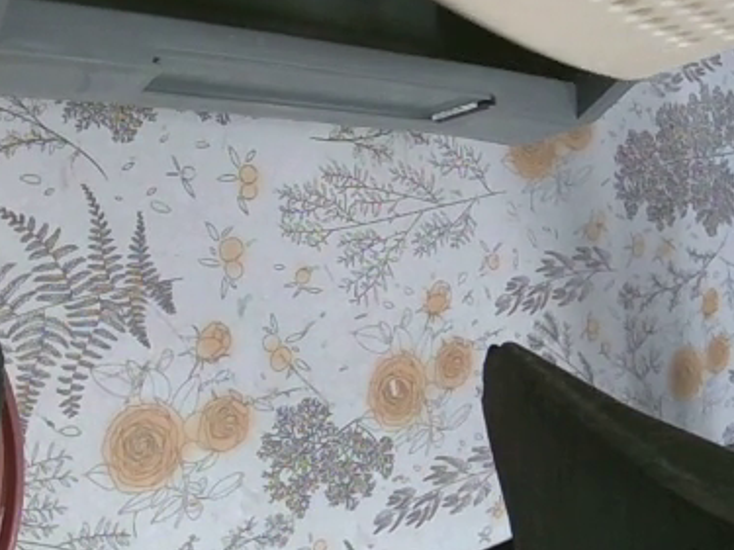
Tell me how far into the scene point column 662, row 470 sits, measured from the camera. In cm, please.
9.3 centimetres
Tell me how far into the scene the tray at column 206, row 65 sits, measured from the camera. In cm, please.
29.4 centimetres
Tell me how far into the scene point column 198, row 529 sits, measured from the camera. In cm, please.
39.3 centimetres
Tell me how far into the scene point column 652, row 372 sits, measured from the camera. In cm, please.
60.1 centimetres
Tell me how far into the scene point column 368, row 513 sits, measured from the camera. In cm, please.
45.6 centimetres
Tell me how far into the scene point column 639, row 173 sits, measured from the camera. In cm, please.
58.1 centimetres
